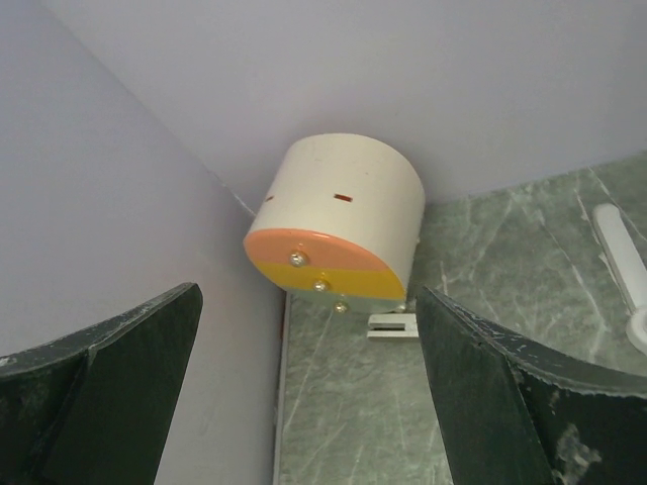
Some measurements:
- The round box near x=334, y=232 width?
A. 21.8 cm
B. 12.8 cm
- A
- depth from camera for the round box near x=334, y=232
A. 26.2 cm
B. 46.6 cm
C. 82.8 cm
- B
